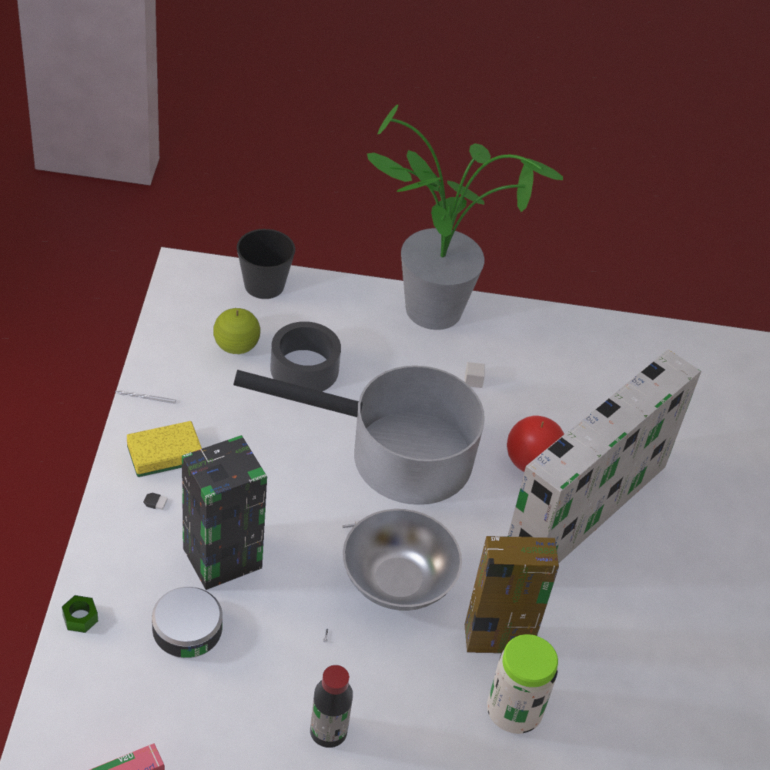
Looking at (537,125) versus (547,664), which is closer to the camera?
(547,664)

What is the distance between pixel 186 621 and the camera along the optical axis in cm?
172.4

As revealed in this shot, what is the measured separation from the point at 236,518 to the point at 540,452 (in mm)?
443

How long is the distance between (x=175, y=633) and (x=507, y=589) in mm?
399

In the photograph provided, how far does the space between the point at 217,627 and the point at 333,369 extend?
1.493ft

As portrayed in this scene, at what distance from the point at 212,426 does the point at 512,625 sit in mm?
519

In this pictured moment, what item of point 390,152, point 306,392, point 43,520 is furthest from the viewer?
point 390,152

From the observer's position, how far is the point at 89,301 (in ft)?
10.248

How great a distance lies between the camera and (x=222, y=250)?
3.274 meters

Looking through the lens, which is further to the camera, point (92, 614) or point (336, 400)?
point (336, 400)

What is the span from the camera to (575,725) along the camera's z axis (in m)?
1.719

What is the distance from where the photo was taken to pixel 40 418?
2.887 m

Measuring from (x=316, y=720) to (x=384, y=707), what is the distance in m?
0.108

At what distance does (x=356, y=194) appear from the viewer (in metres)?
3.454

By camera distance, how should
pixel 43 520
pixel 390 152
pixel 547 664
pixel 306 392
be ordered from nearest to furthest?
pixel 547 664, pixel 306 392, pixel 43 520, pixel 390 152

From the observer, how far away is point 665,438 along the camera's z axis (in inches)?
75.67

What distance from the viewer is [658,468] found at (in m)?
1.985

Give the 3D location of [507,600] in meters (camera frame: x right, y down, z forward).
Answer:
(0.144, 0.254, 1.691)

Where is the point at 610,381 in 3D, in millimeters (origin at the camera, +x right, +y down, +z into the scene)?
(332, -5, 2113)

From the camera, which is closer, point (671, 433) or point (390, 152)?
point (671, 433)

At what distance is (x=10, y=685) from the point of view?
2476 mm

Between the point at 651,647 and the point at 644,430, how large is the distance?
272mm

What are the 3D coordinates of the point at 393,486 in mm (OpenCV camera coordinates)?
(11, 134, 1902)
